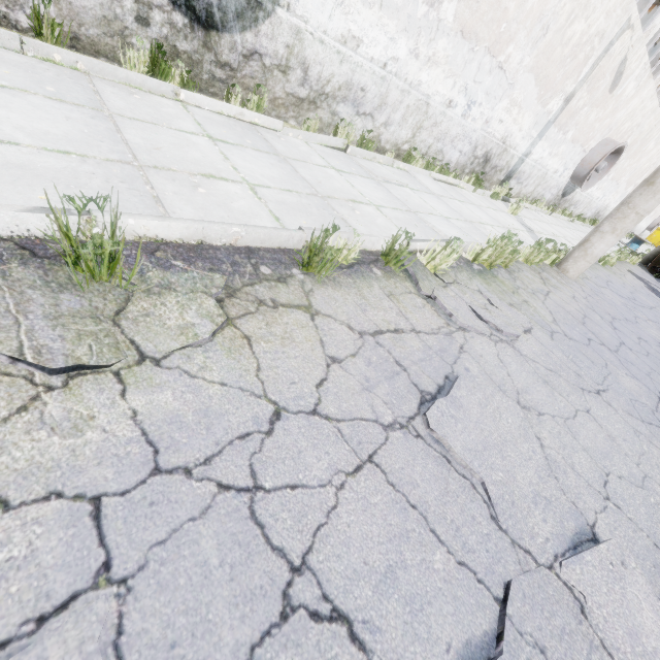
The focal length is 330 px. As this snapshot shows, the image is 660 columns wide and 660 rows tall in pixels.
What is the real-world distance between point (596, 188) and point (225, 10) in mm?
21576

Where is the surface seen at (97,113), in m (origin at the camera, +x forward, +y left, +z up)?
(3.04, 2.14, 1.99)

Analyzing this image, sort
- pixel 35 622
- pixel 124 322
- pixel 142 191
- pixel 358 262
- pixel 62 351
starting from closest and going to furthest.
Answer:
pixel 35 622 < pixel 62 351 < pixel 124 322 < pixel 142 191 < pixel 358 262

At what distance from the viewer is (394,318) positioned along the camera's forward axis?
275 cm

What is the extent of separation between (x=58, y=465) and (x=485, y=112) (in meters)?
11.0

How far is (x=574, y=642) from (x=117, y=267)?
2836 mm

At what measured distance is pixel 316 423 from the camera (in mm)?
1682

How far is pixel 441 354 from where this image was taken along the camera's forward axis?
2670 mm

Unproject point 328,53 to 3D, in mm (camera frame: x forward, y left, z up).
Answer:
(5477, 26, 4595)

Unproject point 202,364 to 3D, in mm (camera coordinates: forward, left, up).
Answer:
(1639, 632, -172)

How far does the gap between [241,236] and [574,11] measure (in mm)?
10821

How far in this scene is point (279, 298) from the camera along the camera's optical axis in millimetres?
2273

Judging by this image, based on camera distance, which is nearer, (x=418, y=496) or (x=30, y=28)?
(x=418, y=496)

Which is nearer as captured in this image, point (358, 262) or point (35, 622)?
point (35, 622)

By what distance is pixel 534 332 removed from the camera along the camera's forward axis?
3900mm

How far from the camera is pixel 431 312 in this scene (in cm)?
311

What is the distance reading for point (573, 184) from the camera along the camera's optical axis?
15.9 metres

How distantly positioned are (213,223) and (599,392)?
4.10 m

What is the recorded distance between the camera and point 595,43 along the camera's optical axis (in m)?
9.09

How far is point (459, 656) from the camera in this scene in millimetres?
1229

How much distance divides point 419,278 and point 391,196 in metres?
2.70

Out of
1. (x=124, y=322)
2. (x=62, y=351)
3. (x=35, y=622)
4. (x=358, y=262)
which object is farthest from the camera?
(x=358, y=262)

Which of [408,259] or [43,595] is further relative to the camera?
[408,259]
